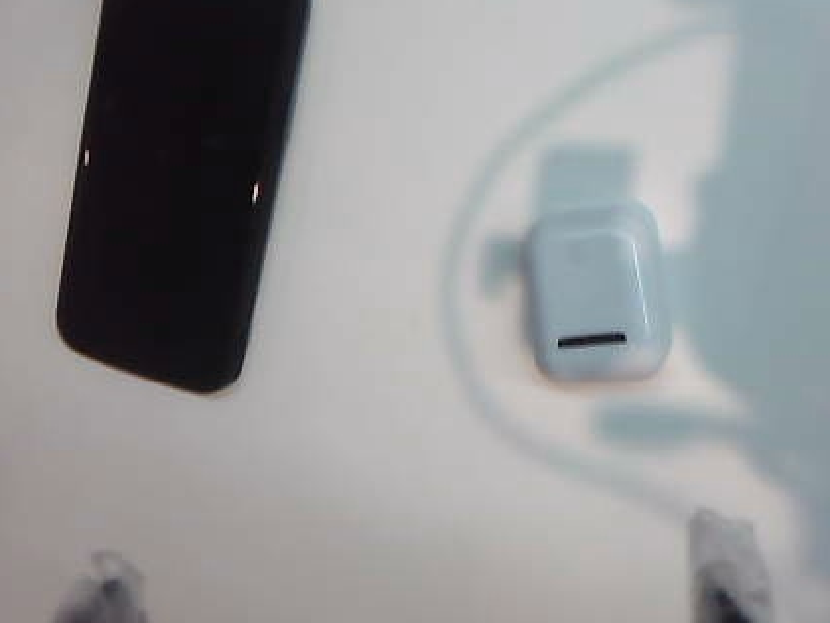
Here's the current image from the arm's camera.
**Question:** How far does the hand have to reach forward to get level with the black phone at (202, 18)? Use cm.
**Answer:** 26.2 cm.

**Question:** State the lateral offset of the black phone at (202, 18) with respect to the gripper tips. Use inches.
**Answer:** 4.1 in left.

